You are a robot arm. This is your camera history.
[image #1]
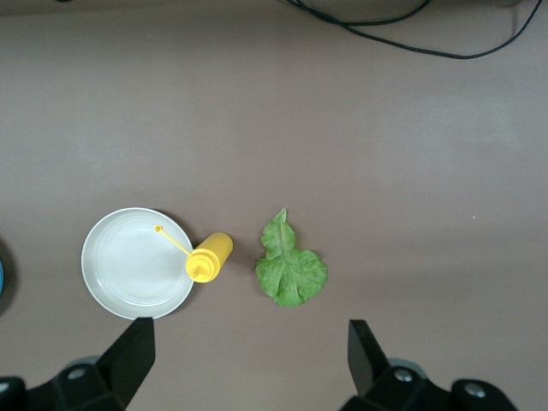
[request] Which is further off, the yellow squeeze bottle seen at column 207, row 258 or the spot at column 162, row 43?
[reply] the spot at column 162, row 43
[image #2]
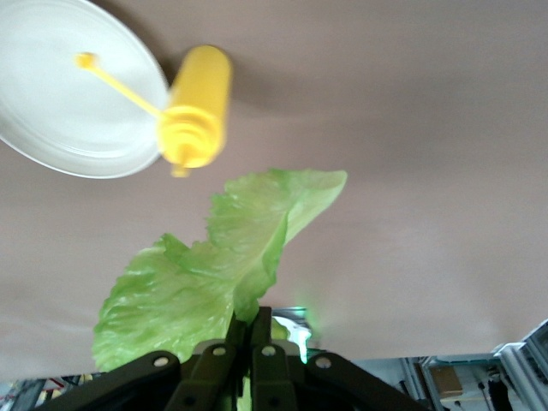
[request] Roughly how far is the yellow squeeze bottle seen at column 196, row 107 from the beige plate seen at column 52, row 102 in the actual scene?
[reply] 0.221 m
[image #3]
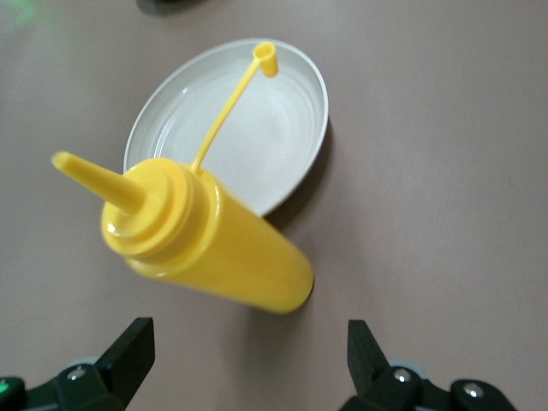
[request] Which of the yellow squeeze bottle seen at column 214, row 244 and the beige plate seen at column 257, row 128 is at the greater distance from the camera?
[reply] the beige plate
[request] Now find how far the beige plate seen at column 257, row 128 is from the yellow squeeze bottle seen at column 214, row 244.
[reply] 0.197 m
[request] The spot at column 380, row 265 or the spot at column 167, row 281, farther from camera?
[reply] the spot at column 380, row 265
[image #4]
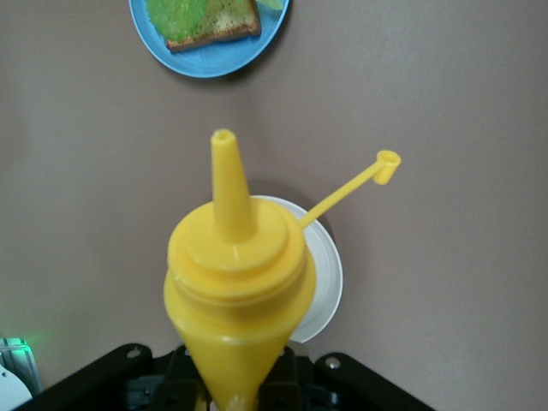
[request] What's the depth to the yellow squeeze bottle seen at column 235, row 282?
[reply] 0.083 m
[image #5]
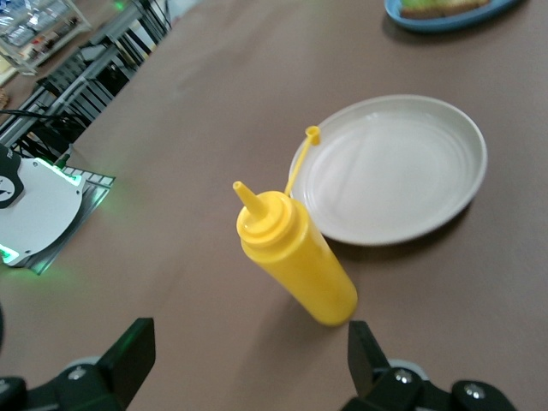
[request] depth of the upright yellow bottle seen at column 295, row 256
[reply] 0.196 m
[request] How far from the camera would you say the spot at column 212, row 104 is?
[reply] 0.600 m
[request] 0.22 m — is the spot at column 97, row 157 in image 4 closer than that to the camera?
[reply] nope
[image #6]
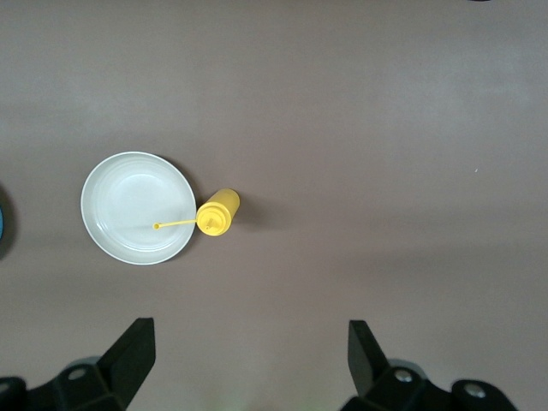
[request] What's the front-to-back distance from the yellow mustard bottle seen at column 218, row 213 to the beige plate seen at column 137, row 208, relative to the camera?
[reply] 0.144 m
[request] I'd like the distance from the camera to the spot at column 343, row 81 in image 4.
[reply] 0.375 m
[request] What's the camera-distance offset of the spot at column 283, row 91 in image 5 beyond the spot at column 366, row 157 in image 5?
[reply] 0.155 m
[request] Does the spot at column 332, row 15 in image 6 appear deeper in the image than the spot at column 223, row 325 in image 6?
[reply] nope
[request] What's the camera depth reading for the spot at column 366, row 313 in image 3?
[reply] 0.216 m
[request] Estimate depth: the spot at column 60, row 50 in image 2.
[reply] 0.319 m
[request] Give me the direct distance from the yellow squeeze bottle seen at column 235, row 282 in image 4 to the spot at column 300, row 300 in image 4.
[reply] 0.022 m
